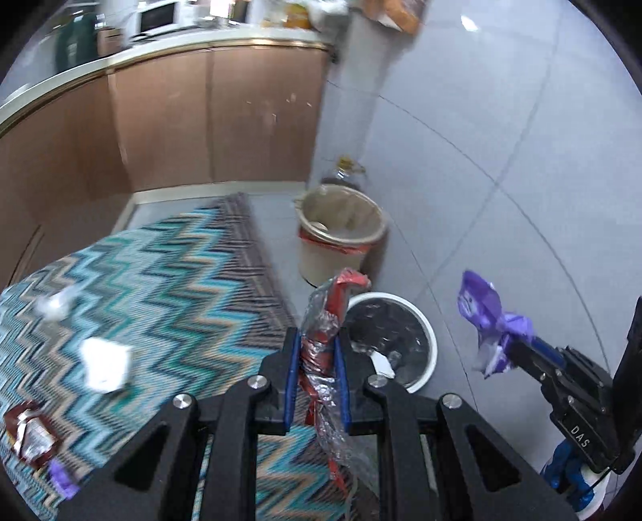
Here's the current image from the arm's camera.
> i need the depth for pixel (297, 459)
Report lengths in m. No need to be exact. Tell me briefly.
It's 0.17 m away.
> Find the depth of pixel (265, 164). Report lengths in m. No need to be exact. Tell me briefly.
Roughly 1.03 m from the viewpoint.
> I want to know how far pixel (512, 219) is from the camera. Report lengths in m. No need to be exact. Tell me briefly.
It's 0.30 m away.
